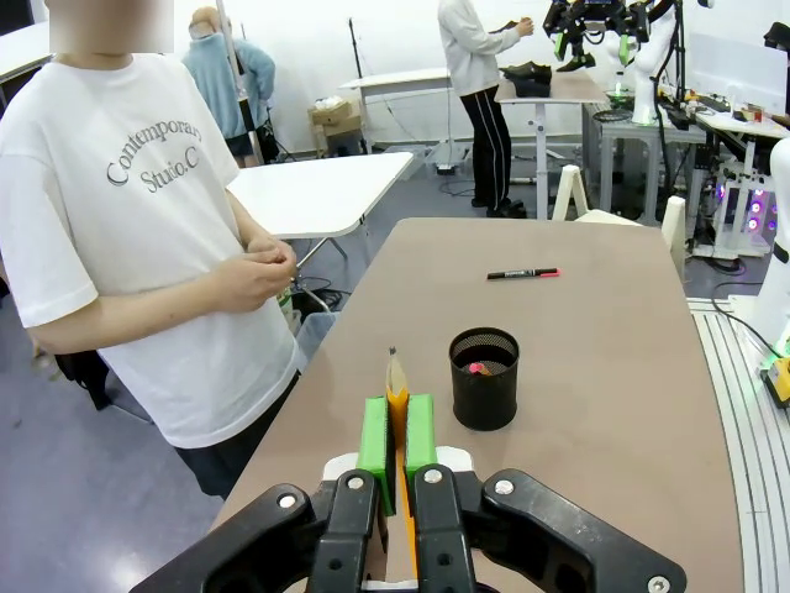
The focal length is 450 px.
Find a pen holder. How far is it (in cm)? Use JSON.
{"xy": [484, 398], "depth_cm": 50.0}
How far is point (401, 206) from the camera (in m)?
3.341
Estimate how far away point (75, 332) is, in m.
0.411
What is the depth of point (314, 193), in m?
1.280
